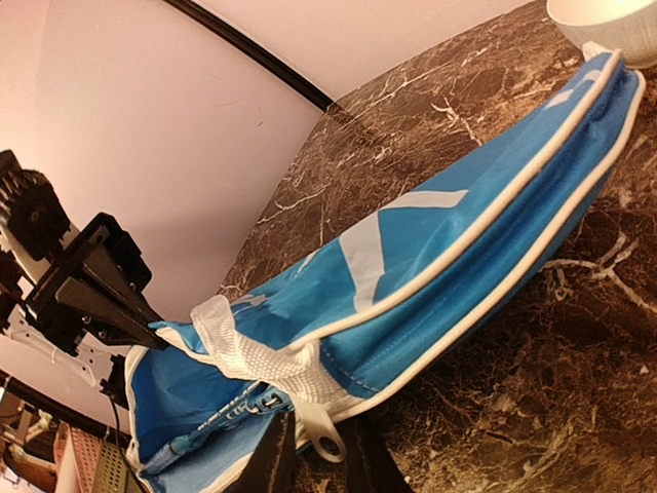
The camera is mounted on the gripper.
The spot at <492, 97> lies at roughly 30.4 cm from the camera.
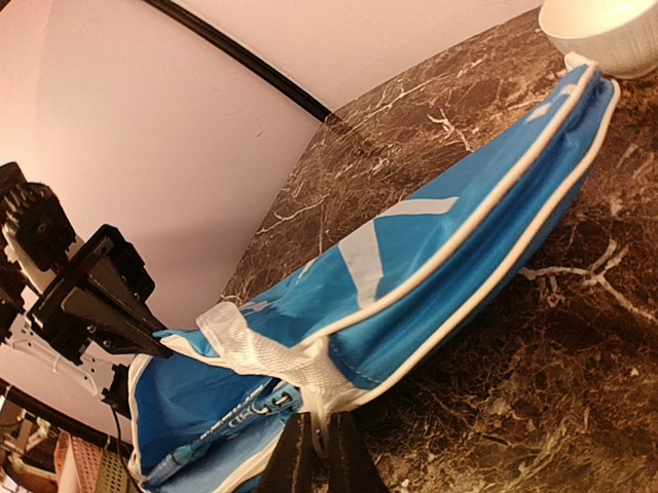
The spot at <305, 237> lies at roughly 53.2 cm from the camera.
